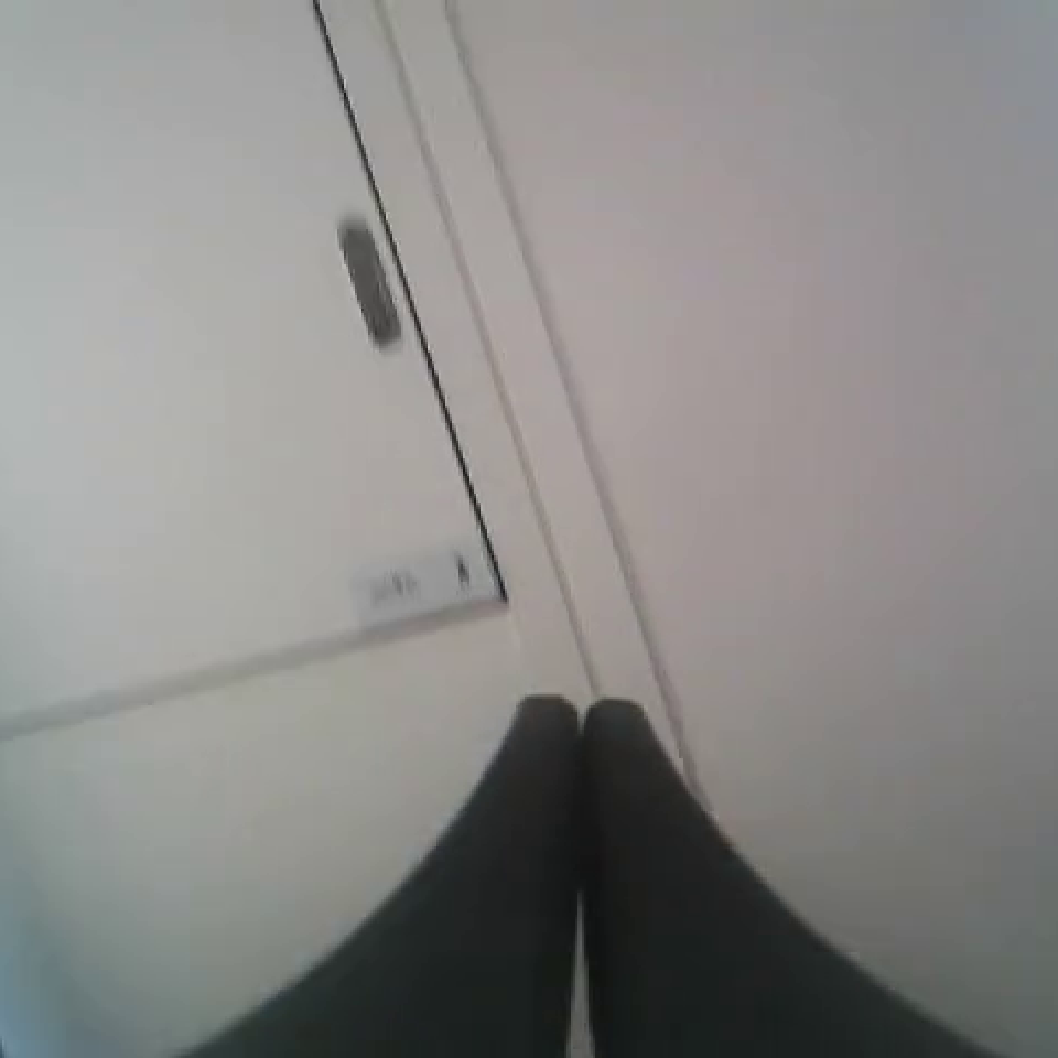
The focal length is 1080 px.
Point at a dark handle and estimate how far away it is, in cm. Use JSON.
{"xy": [371, 283], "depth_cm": 91.7}
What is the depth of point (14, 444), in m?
0.954
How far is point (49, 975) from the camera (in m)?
1.014
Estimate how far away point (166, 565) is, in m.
0.952
